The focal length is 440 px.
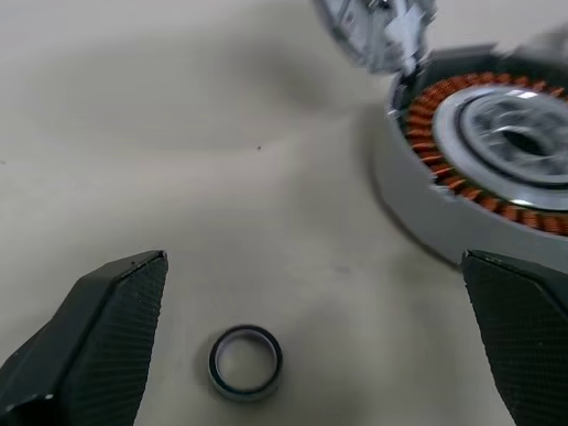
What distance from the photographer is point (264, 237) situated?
0.137 m

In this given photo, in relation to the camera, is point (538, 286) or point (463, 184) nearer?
point (538, 286)

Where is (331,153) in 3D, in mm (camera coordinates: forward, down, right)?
(163, -22, 18)

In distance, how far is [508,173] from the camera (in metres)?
0.130

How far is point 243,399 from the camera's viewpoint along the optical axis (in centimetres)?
10.4

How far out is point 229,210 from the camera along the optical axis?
0.142 metres

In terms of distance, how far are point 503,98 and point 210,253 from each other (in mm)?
116

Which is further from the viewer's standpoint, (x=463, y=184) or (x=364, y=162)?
(x=364, y=162)

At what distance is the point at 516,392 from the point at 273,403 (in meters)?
0.054

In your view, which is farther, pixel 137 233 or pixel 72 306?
pixel 137 233

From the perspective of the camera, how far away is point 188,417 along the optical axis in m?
0.101

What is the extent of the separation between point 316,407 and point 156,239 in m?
0.068

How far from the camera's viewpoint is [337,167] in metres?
0.159

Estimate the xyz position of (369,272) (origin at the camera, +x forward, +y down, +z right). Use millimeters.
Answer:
(131, 18, 26)

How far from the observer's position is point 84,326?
0.064 meters

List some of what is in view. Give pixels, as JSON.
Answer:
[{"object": "tiny loose ring", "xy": [247, 362]}]

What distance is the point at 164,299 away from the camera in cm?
12.1

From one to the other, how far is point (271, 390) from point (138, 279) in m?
0.046
